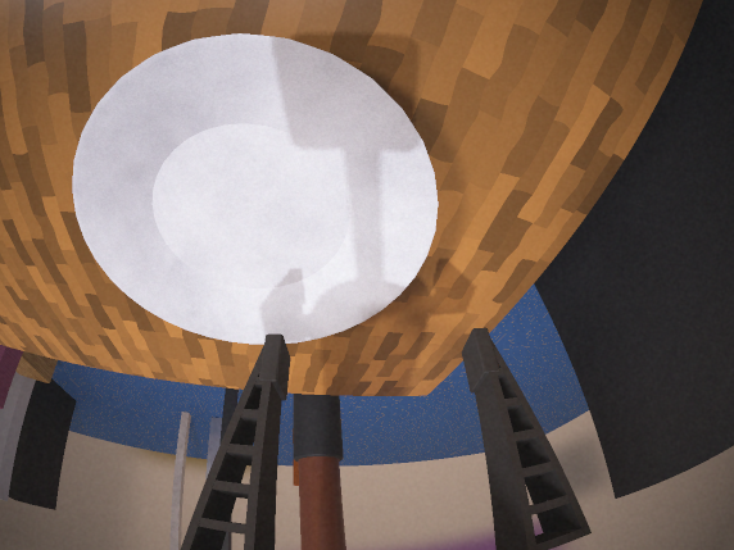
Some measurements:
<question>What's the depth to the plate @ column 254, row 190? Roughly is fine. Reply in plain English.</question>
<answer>The distance between the lens and the plate @ column 254, row 190 is 14cm.</answer>
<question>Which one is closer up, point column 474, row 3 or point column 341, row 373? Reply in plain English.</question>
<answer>Measured from the camera, the closer of point column 474, row 3 and point column 341, row 373 is point column 474, row 3.</answer>
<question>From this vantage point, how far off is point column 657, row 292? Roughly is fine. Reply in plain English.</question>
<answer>Measured from the camera, point column 657, row 292 is 33cm away.</answer>
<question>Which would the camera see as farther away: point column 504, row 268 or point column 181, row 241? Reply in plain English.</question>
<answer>Between point column 504, row 268 and point column 181, row 241, the more distant from the lens is point column 504, row 268.</answer>
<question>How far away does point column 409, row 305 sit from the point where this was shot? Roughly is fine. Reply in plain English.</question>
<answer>Relative to the camera, point column 409, row 305 sits at a depth of 22cm.</answer>
